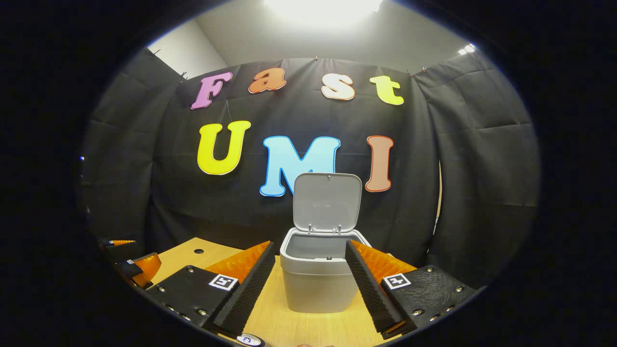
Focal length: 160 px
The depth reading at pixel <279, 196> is 644 mm.
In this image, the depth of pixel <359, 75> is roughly 683 mm.
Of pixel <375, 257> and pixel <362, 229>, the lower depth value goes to pixel <375, 257>.
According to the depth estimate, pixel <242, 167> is 647 mm from the camera.
